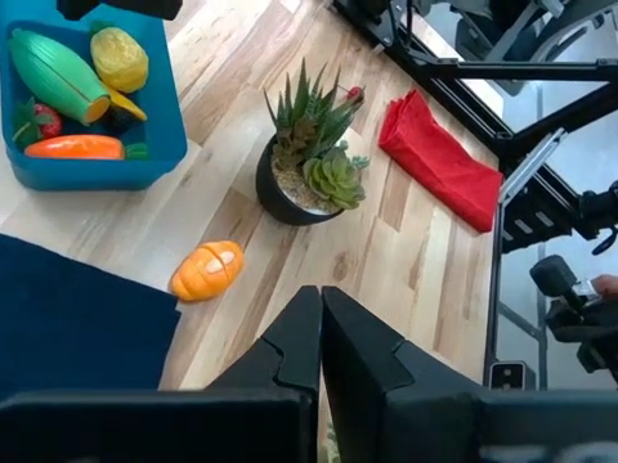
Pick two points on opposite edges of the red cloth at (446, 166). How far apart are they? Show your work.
Physical span: about 23.6 cm
Edges: (388, 109), (494, 212)
Apparent span = sqrt((494 - 388)^2 + (212 - 109)^2) = 148 px
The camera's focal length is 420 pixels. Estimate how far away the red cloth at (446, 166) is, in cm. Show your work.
Depth = focal length * physical span / apparent span = 420 * 23.6 / 148 = 67.0 cm
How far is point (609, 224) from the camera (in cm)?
82.5
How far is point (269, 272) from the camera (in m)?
0.42
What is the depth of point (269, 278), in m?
0.42
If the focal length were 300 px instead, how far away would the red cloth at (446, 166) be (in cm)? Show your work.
Depth = focal length * physical span / apparent span = 300 * 23.6 / 148 = 47.8 cm
